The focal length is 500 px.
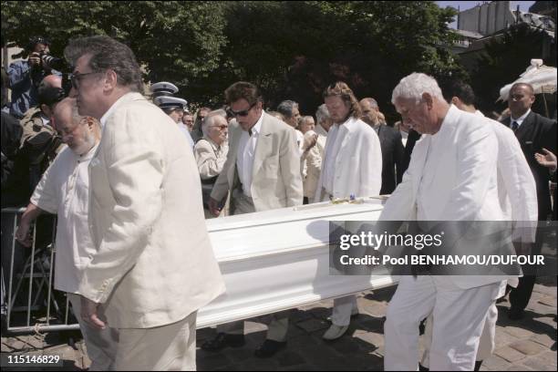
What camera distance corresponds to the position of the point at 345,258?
318 cm

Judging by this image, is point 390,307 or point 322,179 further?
point 322,179

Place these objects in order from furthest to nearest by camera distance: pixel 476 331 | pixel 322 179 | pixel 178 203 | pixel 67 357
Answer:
pixel 322 179 → pixel 67 357 → pixel 476 331 → pixel 178 203

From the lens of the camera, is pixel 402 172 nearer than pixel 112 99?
No

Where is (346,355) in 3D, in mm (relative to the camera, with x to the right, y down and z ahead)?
(497, 1254, 3729)

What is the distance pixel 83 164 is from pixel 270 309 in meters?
1.49

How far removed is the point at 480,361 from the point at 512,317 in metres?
1.54

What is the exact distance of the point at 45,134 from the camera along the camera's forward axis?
425 cm

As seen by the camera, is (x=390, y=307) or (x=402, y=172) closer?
(x=390, y=307)

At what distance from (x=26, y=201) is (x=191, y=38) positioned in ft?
71.3

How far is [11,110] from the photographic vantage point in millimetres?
5992

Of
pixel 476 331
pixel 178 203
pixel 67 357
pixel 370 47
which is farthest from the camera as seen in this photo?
pixel 370 47

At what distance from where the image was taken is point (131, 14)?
24.7 m

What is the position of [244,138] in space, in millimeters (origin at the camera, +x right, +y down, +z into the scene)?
(-278, -389, 4082)

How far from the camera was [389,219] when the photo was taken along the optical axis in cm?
301

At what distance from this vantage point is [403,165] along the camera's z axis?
17.5ft

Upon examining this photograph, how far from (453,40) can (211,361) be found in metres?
30.7

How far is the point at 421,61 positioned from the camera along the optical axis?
2866cm

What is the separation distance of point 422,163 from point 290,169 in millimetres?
1360

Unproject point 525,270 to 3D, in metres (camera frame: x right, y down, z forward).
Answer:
(1.71, 0.58, 3.49)

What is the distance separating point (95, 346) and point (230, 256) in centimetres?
95

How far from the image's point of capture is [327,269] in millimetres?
3174

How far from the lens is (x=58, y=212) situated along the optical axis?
3.19m
